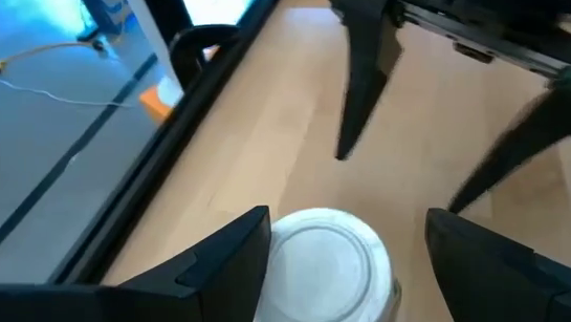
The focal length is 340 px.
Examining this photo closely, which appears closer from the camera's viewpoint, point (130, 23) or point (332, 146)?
point (332, 146)

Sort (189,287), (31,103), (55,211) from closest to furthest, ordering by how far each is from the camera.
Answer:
(189,287)
(55,211)
(31,103)

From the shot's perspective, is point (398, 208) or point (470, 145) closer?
point (398, 208)

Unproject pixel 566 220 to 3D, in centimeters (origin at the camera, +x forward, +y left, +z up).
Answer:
(20.0, -17.6, -3.7)

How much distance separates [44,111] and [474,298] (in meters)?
2.361

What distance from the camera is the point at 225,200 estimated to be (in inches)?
10.02

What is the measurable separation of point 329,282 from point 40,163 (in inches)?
77.80

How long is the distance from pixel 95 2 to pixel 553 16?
2.814m

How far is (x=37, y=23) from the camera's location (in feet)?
9.023

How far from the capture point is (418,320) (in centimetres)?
18.0

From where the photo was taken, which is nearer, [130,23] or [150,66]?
[150,66]

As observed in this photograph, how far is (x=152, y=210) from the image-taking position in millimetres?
261

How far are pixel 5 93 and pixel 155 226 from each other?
252.5 cm

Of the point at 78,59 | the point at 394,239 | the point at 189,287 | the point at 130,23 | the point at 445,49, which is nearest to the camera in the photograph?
the point at 189,287

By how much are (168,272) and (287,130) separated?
232mm

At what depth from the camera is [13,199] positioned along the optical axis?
1551 mm

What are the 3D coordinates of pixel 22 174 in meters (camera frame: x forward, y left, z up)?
(1.649, 1.227, -0.064)

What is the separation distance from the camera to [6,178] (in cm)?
164.4

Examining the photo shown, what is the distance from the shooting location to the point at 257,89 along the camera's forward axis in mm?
335

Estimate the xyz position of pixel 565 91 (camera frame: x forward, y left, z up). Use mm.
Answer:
(120, -105, 26)

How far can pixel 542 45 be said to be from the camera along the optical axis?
0.136 meters

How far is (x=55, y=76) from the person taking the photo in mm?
2210

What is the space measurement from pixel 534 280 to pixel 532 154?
10.1cm
